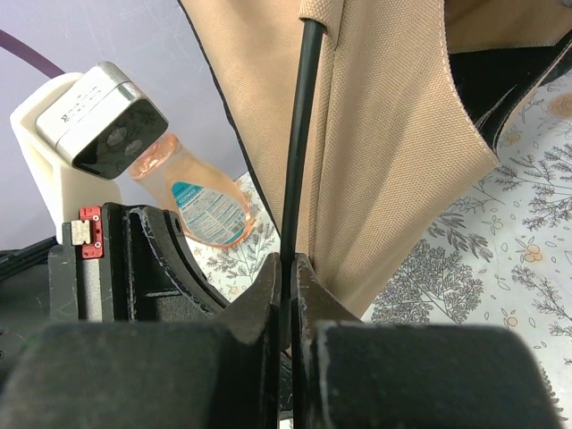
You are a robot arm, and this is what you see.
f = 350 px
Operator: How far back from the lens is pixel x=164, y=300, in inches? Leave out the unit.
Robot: 5.8
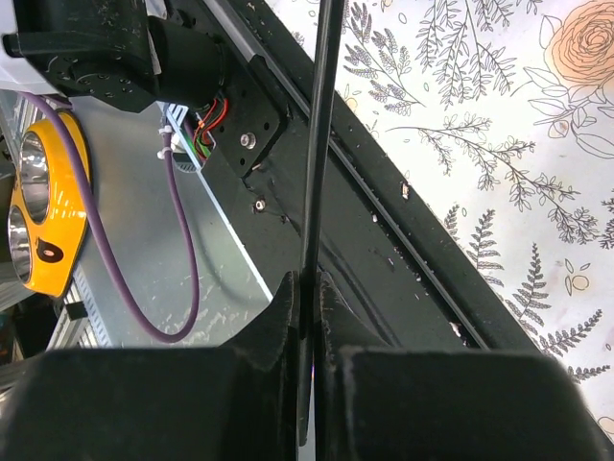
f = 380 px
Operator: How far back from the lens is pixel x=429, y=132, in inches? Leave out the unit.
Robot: 9.1
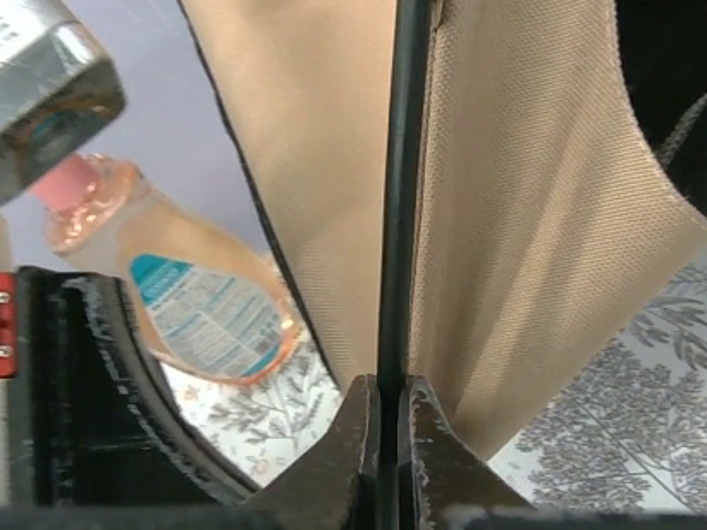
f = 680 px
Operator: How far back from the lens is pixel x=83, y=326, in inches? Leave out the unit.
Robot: 5.6
